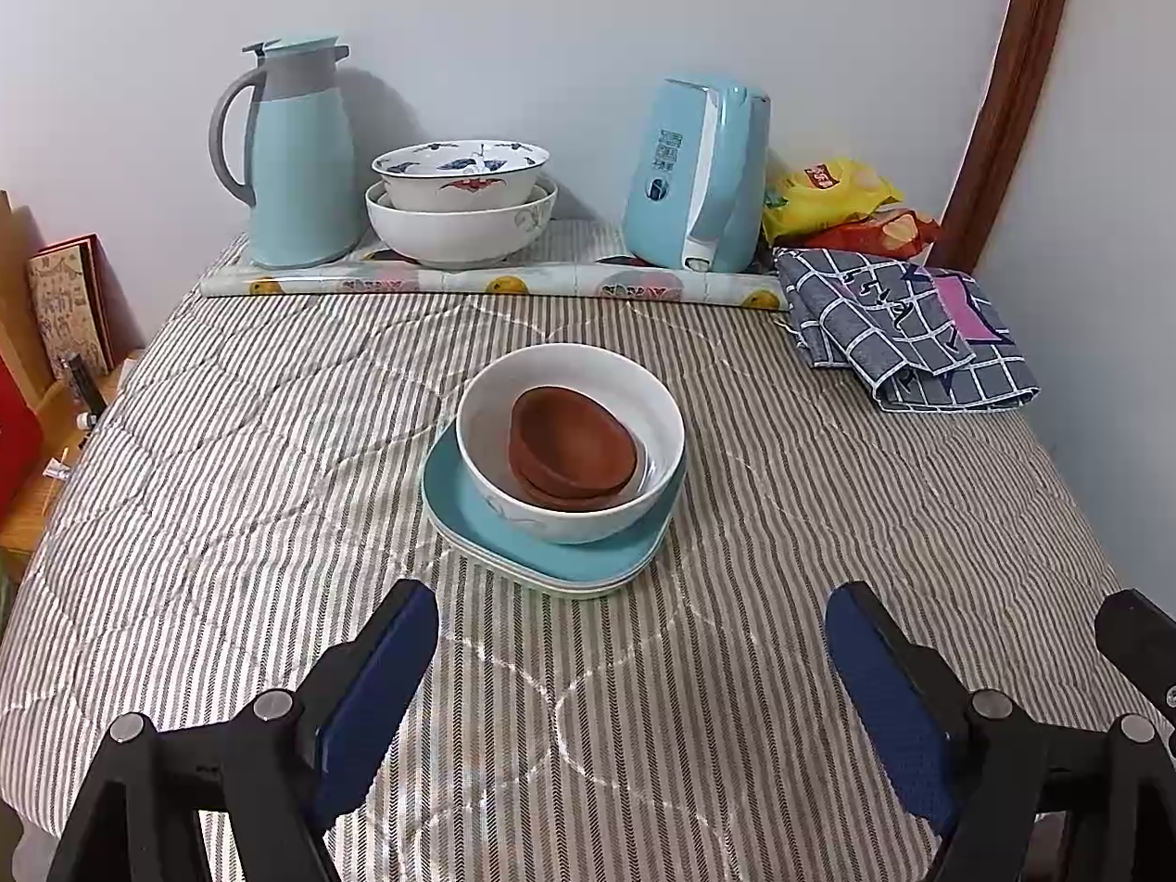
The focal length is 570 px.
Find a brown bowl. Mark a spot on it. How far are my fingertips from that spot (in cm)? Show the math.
Where the fingertips would meet: pixel (630, 583), depth ~ 13.1 cm
Brown bowl: pixel (572, 449), depth ~ 31.4 cm
Forward = object depth - fingertip depth = 31.4 - 13.1 = 18.3 cm
Right of the fingertips ~ -3.2 cm
Down from the fingertips ~ -2.7 cm
Total distance = sqrt(forward**2 + right**2 + down**2) = sqrt(18.3**2 + (-3.2)**2 + (-2.7)**2) = 18.8 cm
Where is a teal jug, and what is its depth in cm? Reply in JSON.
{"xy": [298, 190], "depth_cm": 45.3}
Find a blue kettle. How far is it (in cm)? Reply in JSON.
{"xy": [695, 207], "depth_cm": 50.9}
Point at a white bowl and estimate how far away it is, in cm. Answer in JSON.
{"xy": [618, 382], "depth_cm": 33.9}
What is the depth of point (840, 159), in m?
0.610
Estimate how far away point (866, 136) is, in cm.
63.2
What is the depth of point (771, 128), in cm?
61.8
